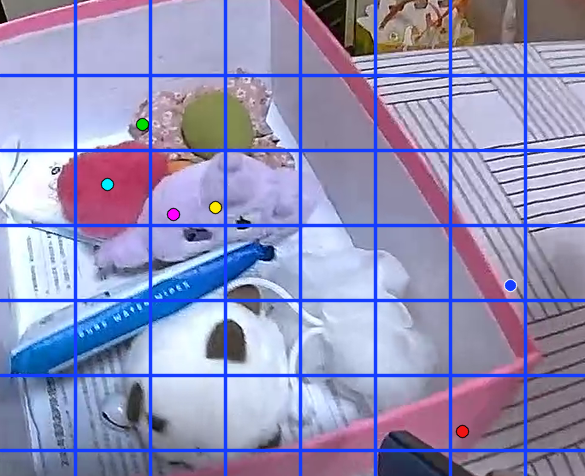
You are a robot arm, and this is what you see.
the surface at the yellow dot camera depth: 11.6 inches.
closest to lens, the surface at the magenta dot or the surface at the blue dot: The surface at the magenta dot.
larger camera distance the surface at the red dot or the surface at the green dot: The surface at the green dot.
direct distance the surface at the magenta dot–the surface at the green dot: 4.4 inches.
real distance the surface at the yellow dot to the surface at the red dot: 5.8 inches.
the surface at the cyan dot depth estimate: 12.6 inches.
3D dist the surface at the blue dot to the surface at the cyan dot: 9.4 inches.
